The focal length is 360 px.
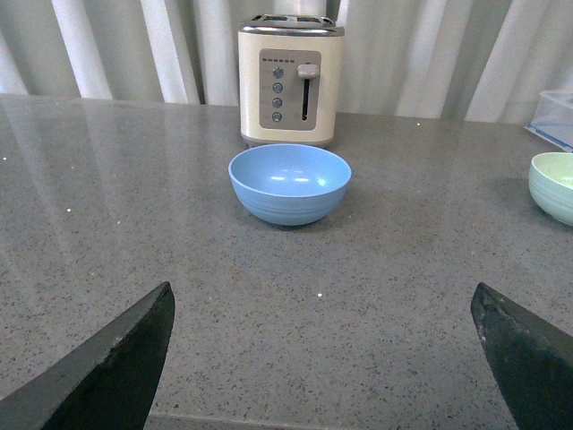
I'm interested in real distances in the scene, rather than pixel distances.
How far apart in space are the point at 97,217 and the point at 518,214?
1.671 feet

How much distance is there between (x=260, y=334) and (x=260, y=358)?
0.02 meters

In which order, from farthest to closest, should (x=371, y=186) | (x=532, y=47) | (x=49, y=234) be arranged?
(x=532, y=47) → (x=371, y=186) → (x=49, y=234)

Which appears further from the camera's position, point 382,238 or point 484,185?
point 484,185

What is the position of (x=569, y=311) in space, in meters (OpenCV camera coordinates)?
(0.242, 0.078, 0.302)

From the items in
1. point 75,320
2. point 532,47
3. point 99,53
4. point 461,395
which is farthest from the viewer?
point 99,53

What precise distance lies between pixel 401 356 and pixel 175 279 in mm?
201

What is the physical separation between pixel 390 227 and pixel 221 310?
220 millimetres

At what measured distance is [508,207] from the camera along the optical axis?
1.505ft

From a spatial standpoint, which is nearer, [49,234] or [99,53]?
[49,234]

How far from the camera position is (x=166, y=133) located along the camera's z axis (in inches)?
25.45

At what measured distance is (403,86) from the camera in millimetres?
749

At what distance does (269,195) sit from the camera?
13.96 inches

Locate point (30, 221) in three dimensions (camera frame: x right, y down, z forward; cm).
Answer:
(-28.4, 0.1, 39.4)

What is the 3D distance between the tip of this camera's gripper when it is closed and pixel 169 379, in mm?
181

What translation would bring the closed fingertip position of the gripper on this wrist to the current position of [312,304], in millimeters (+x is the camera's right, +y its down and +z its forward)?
(14, 49, 199)

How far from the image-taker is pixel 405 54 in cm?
72.1

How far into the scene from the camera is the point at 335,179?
0.43 m

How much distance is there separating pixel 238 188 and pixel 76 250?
172 mm

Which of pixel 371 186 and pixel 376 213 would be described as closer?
pixel 376 213

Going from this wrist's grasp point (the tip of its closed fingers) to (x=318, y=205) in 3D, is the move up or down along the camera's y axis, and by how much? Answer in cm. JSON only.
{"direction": "up", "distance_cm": 3.6}

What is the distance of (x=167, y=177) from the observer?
1.631ft

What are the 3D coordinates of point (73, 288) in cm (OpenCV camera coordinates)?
(-18.5, 5.9, 30.9)

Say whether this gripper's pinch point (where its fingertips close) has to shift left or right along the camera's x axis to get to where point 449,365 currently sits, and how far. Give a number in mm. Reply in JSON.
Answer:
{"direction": "right", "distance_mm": 107}

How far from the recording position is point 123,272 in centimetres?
32.8

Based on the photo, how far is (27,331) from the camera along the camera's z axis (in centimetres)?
26.7

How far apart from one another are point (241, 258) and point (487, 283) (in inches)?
9.19
